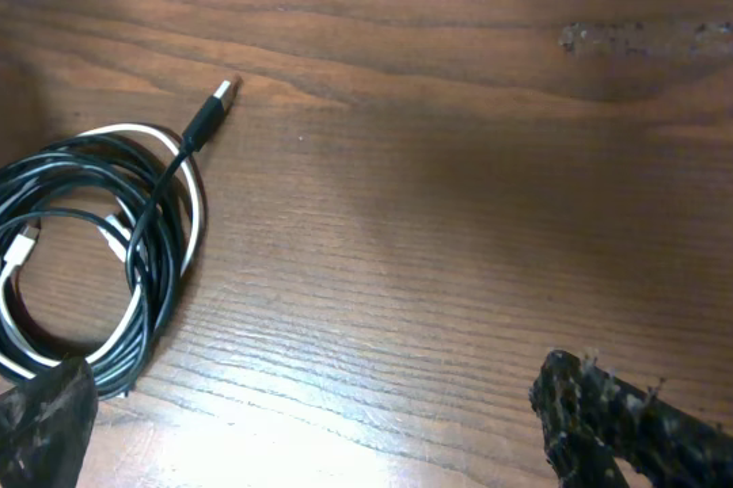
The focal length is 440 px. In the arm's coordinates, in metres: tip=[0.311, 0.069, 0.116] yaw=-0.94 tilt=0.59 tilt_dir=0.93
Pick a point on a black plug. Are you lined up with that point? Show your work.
Black plug: at (217, 106)
Where the gripper would land: (357, 347)
Error right in the picture ≈ -0.072 m
Error up in the picture ≈ 0.125 m
Picture right, in the arm's axes = (cos(yaw), sin(yaw)) = (cos(-0.94), sin(-0.94)) = (0.590, -0.808)
Picture up, in the arm's axes = (-sin(yaw), cos(yaw)) = (0.808, 0.590)
Move = error right * picture right + error up * picture up = -0.072 * (0.590, -0.808) + 0.125 * (0.808, 0.590) = (0.059, 0.132) m
Target = tip + move = (0.311, 0.069) + (0.059, 0.132) = (0.370, 0.201) m
Distance to move = sqrt(0.059^2 + 0.132^2) = 0.145 m
Lined up (within 0.02 m)? 0.145 >= 0.02, so no
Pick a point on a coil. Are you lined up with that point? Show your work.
Coil: at (68, 265)
Where the gripper would land: (357, 347)
Error right in the picture ≈ -0.168 m
Error up in the picture ≈ 0.042 m
Picture right, in the arm's axes = (cos(yaw), sin(yaw)) = (cos(-0.94), sin(-0.94)) = (0.590, -0.808)
Picture up, in the arm's axes = (-sin(yaw), cos(yaw)) = (0.808, 0.590)
Move = error right * picture right + error up * picture up = -0.168 * (0.590, -0.808) + 0.042 * (0.808, 0.590) = (-0.065, 0.161) m
Target = tip + move = (0.311, 0.069) + (-0.065, 0.161) = (0.246, 0.230) m
Distance to move = sqrt((-0.065)^2 + 0.161^2) = 0.174 m
Lined up (within 0.02 m)? 0.174 >= 0.02, so no
